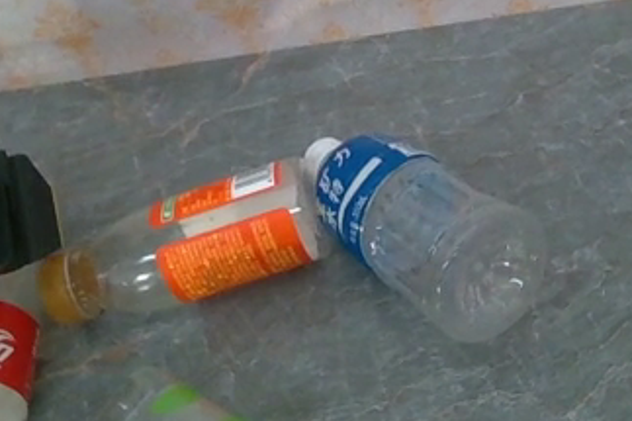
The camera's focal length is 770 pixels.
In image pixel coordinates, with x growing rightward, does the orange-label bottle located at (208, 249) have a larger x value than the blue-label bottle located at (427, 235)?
no
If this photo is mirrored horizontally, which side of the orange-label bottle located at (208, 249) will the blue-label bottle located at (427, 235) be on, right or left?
left
